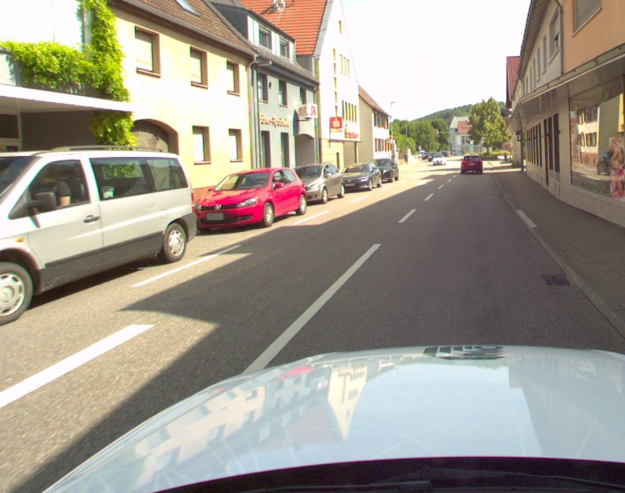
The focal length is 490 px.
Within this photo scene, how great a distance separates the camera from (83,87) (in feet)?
44.5

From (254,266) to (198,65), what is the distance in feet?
42.7

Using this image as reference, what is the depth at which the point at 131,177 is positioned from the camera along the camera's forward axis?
899cm

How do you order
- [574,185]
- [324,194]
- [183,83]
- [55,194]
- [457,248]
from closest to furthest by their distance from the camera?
[55,194], [457,248], [574,185], [183,83], [324,194]

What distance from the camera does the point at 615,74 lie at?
746 centimetres

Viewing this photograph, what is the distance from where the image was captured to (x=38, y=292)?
663cm

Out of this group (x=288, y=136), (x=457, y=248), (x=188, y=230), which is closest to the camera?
(x=457, y=248)

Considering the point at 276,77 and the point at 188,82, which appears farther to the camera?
the point at 276,77

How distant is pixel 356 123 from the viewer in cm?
4088

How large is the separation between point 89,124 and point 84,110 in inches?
14.1

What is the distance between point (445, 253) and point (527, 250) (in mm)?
1413

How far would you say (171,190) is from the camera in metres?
8.94

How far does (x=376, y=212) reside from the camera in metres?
14.0

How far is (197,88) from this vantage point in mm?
18063

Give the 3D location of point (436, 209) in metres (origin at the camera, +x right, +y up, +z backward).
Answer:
(3.67, 1.01, -14.31)

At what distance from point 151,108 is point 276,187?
5.01 m

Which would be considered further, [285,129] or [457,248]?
[285,129]

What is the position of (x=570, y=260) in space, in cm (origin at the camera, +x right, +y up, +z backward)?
(349, -27, -619)

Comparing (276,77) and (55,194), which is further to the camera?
(276,77)

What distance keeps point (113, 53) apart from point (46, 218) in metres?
8.80

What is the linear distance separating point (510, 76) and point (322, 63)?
23.7 meters

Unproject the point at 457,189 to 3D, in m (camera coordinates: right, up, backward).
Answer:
(6.60, 2.45, -21.80)

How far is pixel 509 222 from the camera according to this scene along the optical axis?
36.0ft
